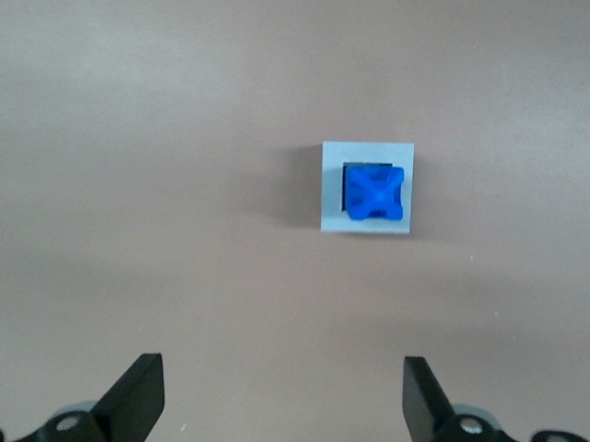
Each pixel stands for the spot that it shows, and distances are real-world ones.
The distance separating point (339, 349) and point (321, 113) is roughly 295 mm.
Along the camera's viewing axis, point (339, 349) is 523 mm out.
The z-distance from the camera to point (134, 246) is 514 mm.
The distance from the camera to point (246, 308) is 520 mm.
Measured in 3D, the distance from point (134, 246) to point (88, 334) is 134 mm.
